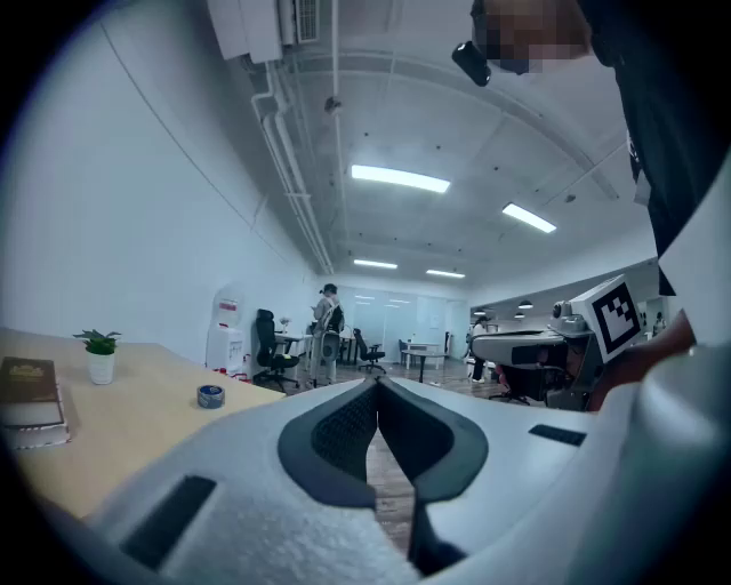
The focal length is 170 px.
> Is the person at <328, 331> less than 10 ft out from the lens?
Yes.
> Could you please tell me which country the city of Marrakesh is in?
Marrakesh is in Morocco.
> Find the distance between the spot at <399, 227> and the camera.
~14.7 ft.
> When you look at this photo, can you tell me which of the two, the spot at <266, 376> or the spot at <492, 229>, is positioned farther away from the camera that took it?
The spot at <492, 229>.
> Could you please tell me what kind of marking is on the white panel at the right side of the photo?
It has a black-and-white square pattern that looks like a fiducial marker.
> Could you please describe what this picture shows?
A wide-angle view past a gripper with dark fingers shows an open office-like room with a light wooden table holding books, a small potted plant and a roll of tape, along with office chairs, a water dispenser and a few people.
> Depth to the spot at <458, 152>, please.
~6.9 ft.
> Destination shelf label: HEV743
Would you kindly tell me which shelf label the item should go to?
Shelf label HEV743.
